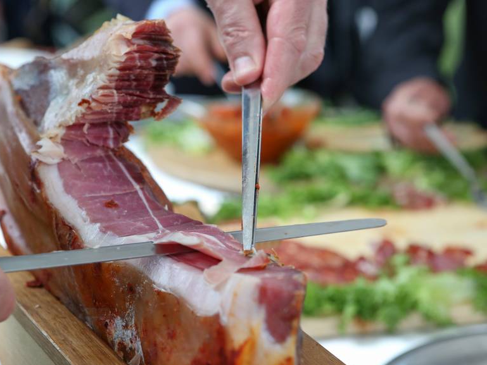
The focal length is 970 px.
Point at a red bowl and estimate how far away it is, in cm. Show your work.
Position in the image: (271, 127)
Endpoints: (207, 131), (317, 113)
Size in the image = √((317 − 207)² + (131 − 113)²) = 111 px
Actual size ≈ 17.1 cm
Depth = focal length × actual size / size in the image = 970 × 17.1 / 111 = 149.4 cm
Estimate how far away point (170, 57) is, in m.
0.900
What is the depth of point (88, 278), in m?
0.872
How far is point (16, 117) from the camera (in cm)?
94.9
